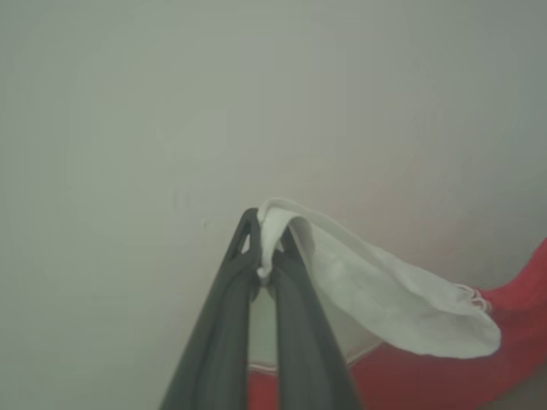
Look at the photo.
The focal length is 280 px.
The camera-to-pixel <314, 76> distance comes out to 338 millimetres.
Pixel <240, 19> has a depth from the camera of 308 millimetres.
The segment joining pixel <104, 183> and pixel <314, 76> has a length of 275 millimetres.
